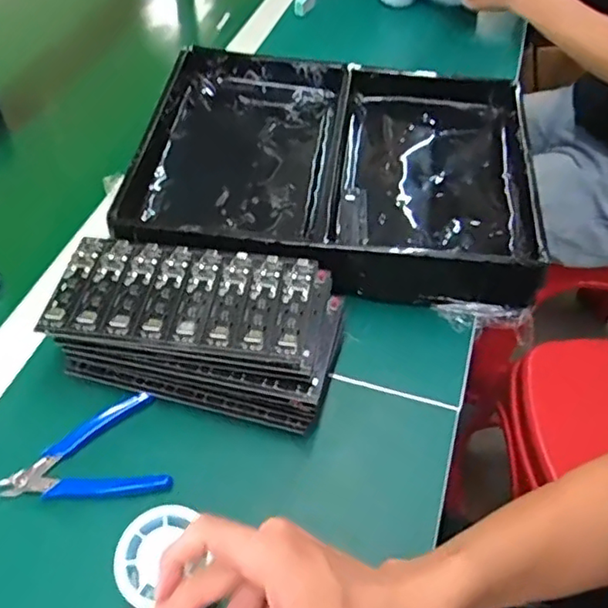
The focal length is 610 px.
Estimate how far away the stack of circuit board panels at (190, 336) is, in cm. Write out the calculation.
Edge pixels: (57, 284), (336, 356)
Physical span ≈ 23.0 cm
Apparent span = √((336 − 57)² + (356 − 284)²) = 288 px
Depth = focal length × physical span / apparent span = 610 × 23.0 / 288 = 48.7 cm
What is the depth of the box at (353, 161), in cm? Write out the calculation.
Edge pixels: (109, 210), (547, 256)
Physical span ≈ 43.7 cm
Apparent span = √((547 − 109)² + (256 − 210)²) = 440 px
Depth = focal length × physical span / apparent span = 610 × 43.7 / 440 = 60.6 cm
